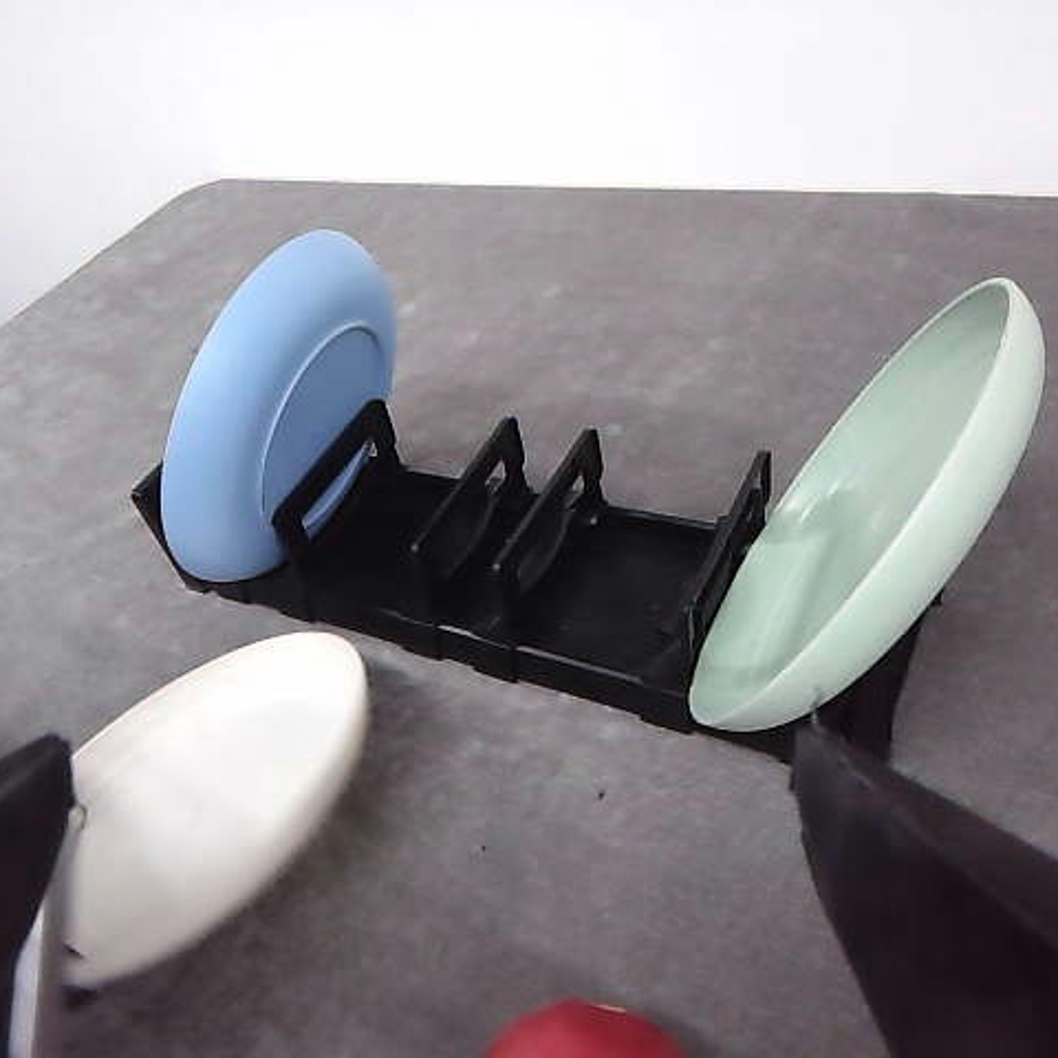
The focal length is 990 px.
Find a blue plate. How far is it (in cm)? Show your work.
Location: (298, 347)
Edges: (176, 555), (366, 253)
Size in pixels = sqrt((366 - 176)^2 + (555 - 253)^2) = 357 px
True size: about 18.5 cm
Distance from the camera = focal length * true size / size in pixels = 990 * 18.5 / 357 = 51.3 cm
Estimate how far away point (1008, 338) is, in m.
0.319
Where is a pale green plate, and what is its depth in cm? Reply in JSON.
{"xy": [922, 519], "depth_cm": 29.7}
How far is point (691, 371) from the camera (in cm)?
64.0
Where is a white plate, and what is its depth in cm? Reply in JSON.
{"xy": [210, 781], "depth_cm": 42.5}
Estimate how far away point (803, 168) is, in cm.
75.0
